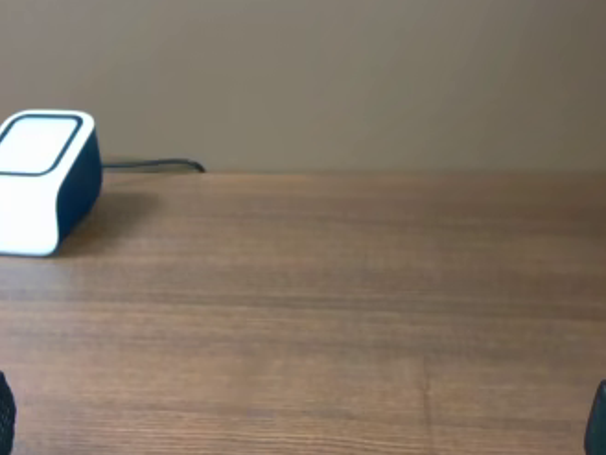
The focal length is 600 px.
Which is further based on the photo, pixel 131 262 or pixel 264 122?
pixel 264 122

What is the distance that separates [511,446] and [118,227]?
0.368 metres

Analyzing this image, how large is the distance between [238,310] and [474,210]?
0.831ft

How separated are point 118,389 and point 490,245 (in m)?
0.311

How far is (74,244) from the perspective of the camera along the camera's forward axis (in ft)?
1.683

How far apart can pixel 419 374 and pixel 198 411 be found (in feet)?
0.436

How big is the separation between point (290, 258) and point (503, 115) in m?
0.281

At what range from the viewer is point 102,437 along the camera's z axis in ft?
1.083

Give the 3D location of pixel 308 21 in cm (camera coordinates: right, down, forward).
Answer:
(0.5, -19.8, 56.3)

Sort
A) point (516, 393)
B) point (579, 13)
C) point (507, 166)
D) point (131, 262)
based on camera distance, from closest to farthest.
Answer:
1. point (516, 393)
2. point (131, 262)
3. point (579, 13)
4. point (507, 166)

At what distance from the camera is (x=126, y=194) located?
59.5 centimetres

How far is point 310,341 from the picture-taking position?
396mm

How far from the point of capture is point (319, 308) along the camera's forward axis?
42.9 centimetres

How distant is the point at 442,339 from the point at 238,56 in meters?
0.342

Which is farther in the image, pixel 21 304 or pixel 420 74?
pixel 420 74

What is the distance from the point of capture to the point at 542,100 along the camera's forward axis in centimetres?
59.3

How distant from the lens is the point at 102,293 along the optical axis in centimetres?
44.9

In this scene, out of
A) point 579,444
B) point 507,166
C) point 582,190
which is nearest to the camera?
point 579,444

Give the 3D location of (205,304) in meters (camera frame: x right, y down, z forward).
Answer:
(-0.070, 0.055, 0.435)

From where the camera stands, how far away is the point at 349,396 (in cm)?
35.3

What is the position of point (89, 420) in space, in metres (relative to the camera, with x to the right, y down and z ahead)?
(-0.120, 0.108, 0.341)

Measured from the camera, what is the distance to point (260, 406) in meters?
0.348
